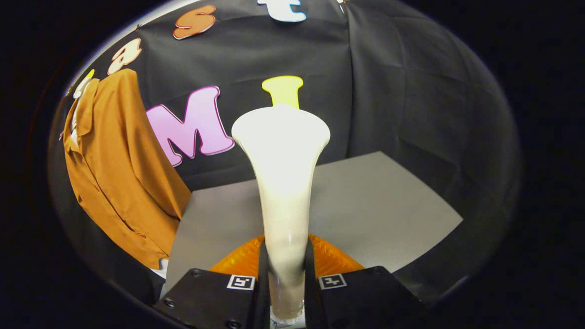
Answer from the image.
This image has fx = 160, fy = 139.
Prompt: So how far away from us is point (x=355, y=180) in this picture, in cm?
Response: 32.4

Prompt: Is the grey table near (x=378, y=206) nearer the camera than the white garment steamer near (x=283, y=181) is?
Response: nope

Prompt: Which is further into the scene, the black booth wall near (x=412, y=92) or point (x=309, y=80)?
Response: point (x=309, y=80)

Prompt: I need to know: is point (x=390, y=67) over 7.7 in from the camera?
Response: yep

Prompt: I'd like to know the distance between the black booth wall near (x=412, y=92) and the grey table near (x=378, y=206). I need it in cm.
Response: 51.1

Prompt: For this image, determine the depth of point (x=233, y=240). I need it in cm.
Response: 22.0

